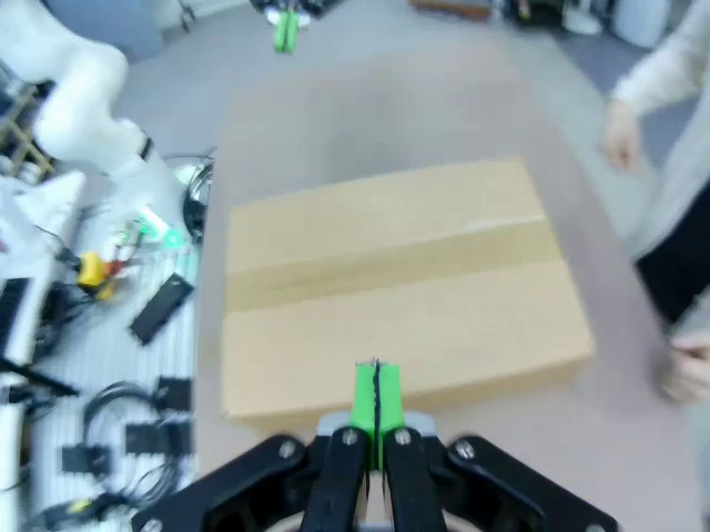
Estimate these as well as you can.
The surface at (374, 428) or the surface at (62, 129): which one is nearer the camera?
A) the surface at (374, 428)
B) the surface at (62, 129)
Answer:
A)
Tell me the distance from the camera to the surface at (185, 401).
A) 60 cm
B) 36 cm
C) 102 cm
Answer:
A)
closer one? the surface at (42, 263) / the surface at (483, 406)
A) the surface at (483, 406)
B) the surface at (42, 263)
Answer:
A)
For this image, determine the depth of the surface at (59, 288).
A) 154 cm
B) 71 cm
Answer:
B)
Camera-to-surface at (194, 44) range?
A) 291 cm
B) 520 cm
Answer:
A)
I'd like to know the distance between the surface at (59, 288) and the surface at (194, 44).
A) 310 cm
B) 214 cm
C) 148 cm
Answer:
A)
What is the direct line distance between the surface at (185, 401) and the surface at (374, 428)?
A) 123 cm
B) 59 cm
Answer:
B)
